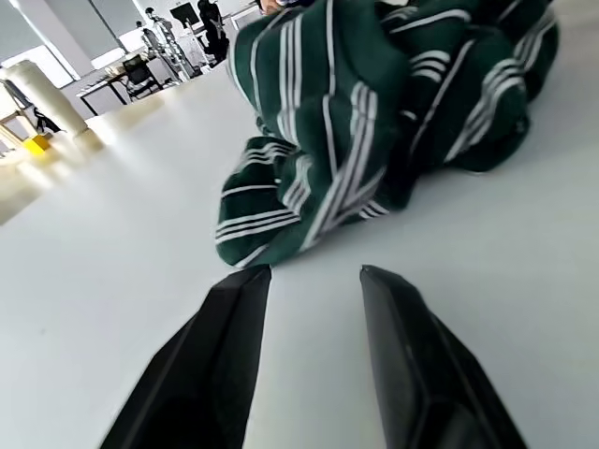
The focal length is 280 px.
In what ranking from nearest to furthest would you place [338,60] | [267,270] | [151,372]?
1. [151,372]
2. [267,270]
3. [338,60]

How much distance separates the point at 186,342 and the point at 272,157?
0.147 meters

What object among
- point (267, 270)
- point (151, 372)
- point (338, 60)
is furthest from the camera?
point (338, 60)

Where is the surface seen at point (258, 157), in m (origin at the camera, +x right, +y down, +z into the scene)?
(-0.032, -0.057, 0.186)

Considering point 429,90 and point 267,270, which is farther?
point 429,90

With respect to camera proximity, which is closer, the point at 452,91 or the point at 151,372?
the point at 151,372

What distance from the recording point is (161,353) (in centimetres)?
6.1

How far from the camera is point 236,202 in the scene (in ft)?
0.547

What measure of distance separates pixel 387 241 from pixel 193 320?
0.102 metres

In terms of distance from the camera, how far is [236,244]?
0.157 m

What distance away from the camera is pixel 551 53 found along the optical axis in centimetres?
15.6

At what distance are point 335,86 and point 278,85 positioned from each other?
0.093 feet

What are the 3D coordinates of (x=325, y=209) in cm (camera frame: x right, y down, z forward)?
(0.9, -1.7, 13.3)

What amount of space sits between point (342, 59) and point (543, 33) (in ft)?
0.383

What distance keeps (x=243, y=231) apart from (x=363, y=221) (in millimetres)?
68

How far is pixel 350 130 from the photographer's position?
124mm

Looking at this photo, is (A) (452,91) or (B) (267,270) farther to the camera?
(A) (452,91)

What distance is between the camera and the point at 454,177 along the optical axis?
6.14 inches

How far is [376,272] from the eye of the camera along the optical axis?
0.276 ft

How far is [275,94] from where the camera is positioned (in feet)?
0.449

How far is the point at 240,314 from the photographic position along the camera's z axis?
0.229 ft

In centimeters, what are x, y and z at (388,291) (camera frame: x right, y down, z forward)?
(2.1, 1.2, 7.3)
